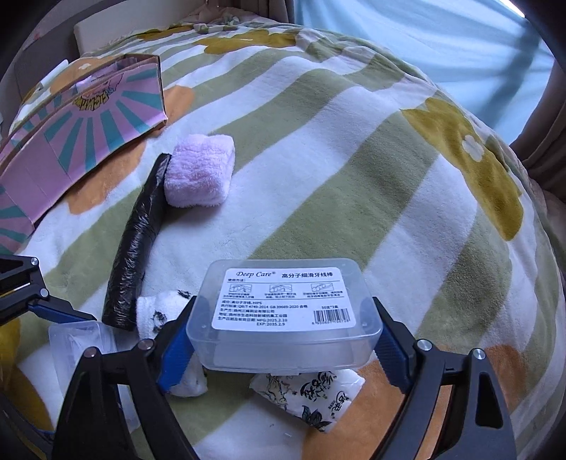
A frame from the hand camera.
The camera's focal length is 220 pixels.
1. Looking from the camera, how much further away is pixel (303, 104) than pixel (187, 256)?
The depth of pixel (303, 104) exceeds that of pixel (187, 256) by 7.4 cm.
2. Which is closer to the camera if you compare pixel (400, 270) and pixel (292, 352)?
Of pixel (400, 270) and pixel (292, 352), nearest the camera position is pixel (292, 352).
3. Which object, pixel (292, 396) or pixel (362, 78), has more distance to the camera?
Out of pixel (292, 396) and pixel (362, 78), the one further from the camera is pixel (362, 78).
